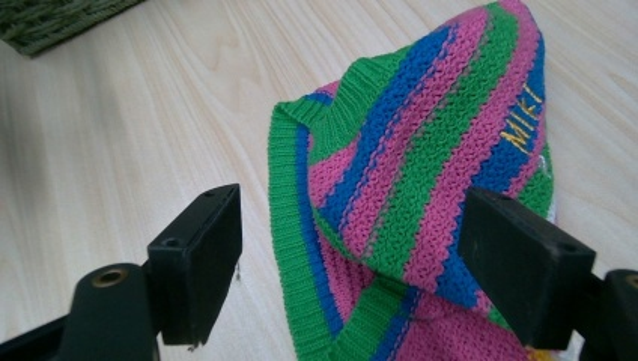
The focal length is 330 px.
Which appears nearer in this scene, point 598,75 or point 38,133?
point 598,75

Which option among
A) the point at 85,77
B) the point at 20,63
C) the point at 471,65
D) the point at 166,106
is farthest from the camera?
the point at 20,63

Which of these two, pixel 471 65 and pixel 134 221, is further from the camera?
pixel 134 221

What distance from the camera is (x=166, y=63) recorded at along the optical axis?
23.8 centimetres

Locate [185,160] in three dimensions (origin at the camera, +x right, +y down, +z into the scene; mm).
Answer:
(-82, -12, 203)

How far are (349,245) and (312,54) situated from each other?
0.454 ft

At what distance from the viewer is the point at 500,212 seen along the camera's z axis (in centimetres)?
7.9

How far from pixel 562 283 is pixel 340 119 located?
104 mm

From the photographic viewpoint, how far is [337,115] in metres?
0.150

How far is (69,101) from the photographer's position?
24.2 cm

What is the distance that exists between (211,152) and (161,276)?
0.145m

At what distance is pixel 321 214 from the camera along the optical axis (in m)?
0.142

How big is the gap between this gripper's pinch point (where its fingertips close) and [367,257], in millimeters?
31

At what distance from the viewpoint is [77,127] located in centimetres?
23.1

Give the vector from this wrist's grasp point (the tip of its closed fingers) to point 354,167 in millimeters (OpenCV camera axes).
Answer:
(6, -12, 23)

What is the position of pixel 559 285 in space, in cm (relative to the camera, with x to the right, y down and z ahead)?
(4.7, 2.0, 6.3)

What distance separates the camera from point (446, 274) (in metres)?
0.123

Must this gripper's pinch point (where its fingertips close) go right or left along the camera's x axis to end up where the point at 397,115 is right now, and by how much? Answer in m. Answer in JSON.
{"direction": "right", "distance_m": 0.022}

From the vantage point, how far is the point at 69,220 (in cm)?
20.2

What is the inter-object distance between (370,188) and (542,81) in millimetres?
93

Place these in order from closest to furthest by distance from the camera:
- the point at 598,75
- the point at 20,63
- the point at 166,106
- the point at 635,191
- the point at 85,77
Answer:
1. the point at 635,191
2. the point at 598,75
3. the point at 166,106
4. the point at 85,77
5. the point at 20,63

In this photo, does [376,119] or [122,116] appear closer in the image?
[376,119]

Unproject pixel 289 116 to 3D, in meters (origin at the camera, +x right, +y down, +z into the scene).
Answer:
(-0.017, -0.038, 0.193)

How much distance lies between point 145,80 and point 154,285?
215 mm

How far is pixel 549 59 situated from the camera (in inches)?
7.17

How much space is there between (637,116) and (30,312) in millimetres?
338

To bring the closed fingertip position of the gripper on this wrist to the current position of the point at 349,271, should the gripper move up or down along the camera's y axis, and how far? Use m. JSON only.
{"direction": "down", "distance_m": 0.037}
